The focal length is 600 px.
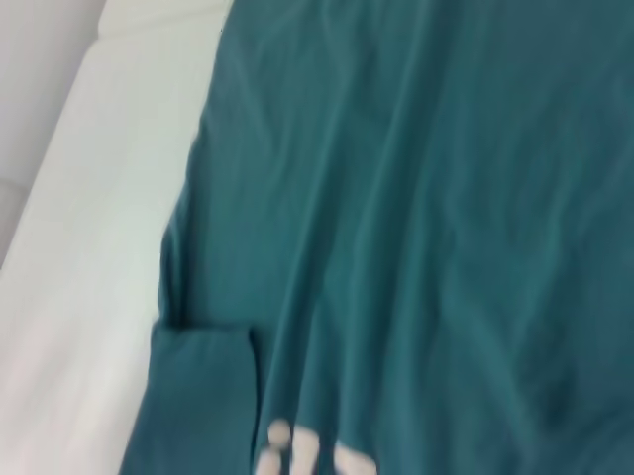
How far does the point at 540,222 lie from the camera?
0.28 m

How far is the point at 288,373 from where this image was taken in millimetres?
350

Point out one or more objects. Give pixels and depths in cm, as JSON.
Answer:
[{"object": "letters", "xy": [297, 450], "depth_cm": 32.8}, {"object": "shirt", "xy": [415, 217], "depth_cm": 33.1}]

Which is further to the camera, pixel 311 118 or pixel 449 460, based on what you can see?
pixel 311 118

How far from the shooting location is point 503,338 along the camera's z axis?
0.28 m

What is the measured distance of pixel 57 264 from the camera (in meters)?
0.64

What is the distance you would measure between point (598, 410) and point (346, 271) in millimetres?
154

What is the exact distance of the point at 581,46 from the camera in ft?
0.98

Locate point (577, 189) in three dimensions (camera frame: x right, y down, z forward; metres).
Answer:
(0.116, -0.024, 0.277)

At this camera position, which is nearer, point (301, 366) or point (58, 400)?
point (301, 366)

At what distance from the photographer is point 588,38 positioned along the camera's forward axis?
0.30m

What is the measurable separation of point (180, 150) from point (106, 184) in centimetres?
12.5

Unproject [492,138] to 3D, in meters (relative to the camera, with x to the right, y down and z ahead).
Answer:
(0.089, -0.054, 0.315)

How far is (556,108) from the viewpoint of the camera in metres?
0.30

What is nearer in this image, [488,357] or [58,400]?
[488,357]

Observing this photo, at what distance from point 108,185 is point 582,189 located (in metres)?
0.48

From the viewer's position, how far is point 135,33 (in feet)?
2.27

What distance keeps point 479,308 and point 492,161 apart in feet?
0.25
